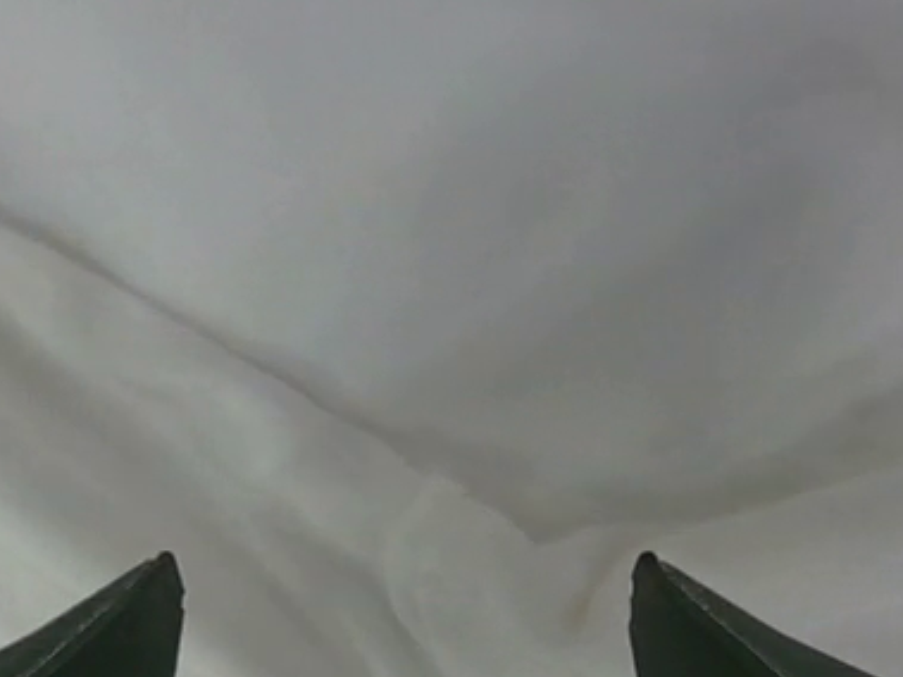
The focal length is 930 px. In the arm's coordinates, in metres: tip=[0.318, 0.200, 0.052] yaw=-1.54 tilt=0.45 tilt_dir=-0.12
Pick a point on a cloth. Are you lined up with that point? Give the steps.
Cloth: at (401, 253)
Going straight down, the gripper lands at: (389, 477)
Gap right in the picture: about 0.002 m
Gap up in the picture: about 0.045 m
Picture right, in the arm's axes = (cos(yaw), sin(yaw)) = (cos(-1.54), sin(-1.54)) = (0.031, -1.000)
Picture up, in the arm's axes = (-sin(yaw), cos(yaw)) = (1.000, 0.031)
Move = gap right * picture right + gap up * picture up = 0.002 * (0.031, -1.000) + 0.045 * (1.000, 0.031) = (0.045, -0.001) m
Goal = tip + move = (0.318, 0.200) + (0.045, -0.001) = (0.363, 0.199) m
Distance to move = sqrt(0.045^2 + (-0.001)^2) = 0.045 m
Lined up (within 0.02 m)? 0.045 >= 0.02, so no
